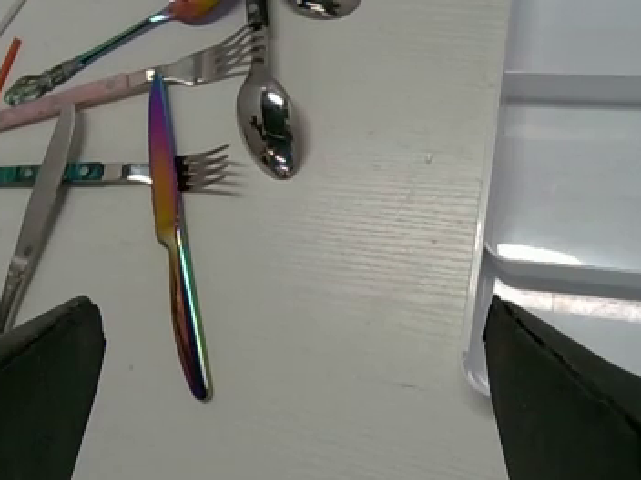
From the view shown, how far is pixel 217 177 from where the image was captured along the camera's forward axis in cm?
45.0

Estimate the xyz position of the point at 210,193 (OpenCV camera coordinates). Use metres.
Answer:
(-0.069, -0.029, 0.449)

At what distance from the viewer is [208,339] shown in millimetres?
427

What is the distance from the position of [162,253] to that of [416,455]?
197mm

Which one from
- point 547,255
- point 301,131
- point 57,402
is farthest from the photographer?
point 301,131

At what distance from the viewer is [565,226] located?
377 millimetres

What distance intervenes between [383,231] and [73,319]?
289mm

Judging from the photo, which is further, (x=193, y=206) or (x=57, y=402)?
(x=193, y=206)

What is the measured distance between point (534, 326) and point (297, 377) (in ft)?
0.95

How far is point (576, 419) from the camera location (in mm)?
98

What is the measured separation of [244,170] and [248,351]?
4.44 inches

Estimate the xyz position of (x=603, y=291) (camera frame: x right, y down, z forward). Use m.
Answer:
(0.145, 0.027, 0.364)

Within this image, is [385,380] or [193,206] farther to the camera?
[193,206]

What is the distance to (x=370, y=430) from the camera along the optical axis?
38.6 cm

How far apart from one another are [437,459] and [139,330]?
19.6 centimetres

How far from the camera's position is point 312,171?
432 millimetres

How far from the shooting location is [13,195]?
1.632 feet

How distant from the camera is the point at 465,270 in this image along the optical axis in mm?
391

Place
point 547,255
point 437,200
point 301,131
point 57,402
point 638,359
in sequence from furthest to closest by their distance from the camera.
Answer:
point 301,131 → point 437,200 → point 547,255 → point 638,359 → point 57,402

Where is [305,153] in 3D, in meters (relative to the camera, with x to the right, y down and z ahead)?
(-0.009, -0.053, 0.436)

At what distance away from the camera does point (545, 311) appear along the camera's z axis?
14.60 inches

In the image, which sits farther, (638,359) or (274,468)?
(274,468)

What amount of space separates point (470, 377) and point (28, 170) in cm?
32.5
